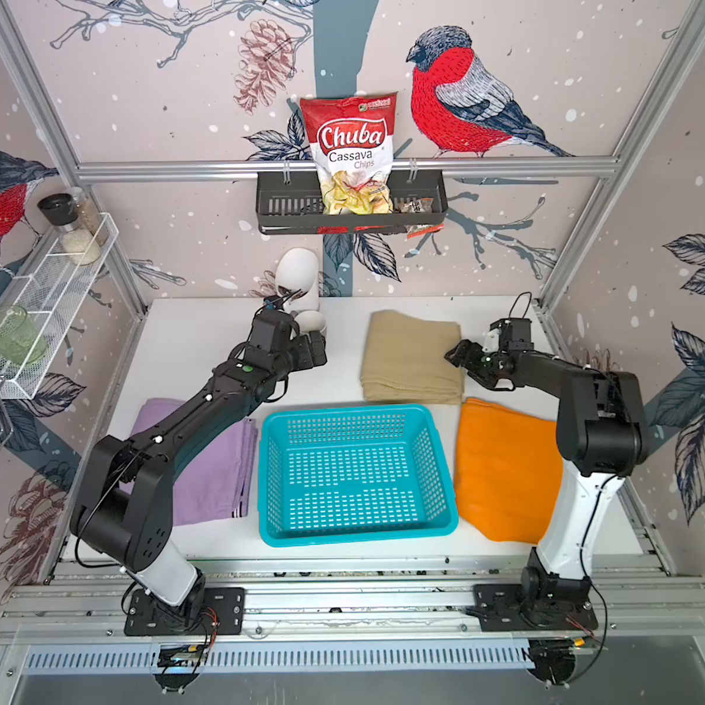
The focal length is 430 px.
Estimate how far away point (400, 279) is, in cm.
124.6
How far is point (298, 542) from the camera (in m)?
0.724
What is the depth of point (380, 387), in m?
1.022
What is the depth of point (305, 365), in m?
0.796
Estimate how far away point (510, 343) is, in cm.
85.8
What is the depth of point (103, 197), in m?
1.015
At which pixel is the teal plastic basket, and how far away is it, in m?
(324, 482), 0.904 m
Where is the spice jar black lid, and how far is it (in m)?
(59, 208), 0.801 m
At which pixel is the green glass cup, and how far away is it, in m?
(10, 330), 0.706 m
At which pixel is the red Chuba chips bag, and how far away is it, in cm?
(351, 137), 81.4 cm
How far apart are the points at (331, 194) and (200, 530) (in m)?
0.724
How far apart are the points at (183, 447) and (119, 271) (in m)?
0.817
